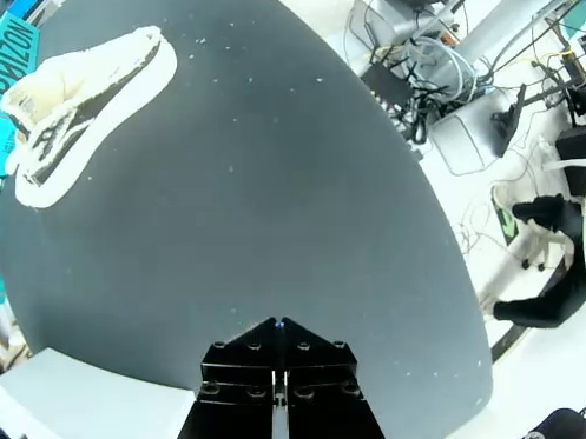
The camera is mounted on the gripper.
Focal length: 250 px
Camera-to-point at 149,253 range? I need it in cm. Format: JSON

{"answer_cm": 20.9}

Camera-to-point at 396,252 range? I need it in cm. Format: JSON

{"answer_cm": 20.9}

Camera-to-point at 390,260 range? I need it in cm. Format: JSON

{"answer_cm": 20.9}

Camera-to-point at 348,185 range? I need it in cm. Format: JSON

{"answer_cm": 20.8}

Camera-to-point at 193,367 range? I need it in cm. Format: JSON

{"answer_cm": 21.0}

